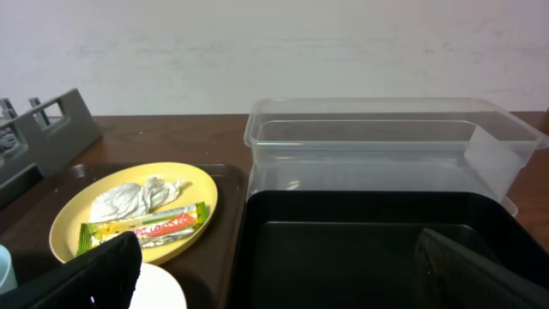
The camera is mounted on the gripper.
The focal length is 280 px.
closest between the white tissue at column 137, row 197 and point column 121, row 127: The white tissue at column 137, row 197.
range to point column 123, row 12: 531 millimeters.
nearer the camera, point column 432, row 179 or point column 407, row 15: Point column 432, row 179.
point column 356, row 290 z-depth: 254 millimeters.
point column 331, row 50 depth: 551 millimeters.
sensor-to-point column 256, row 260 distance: 286 millimeters.
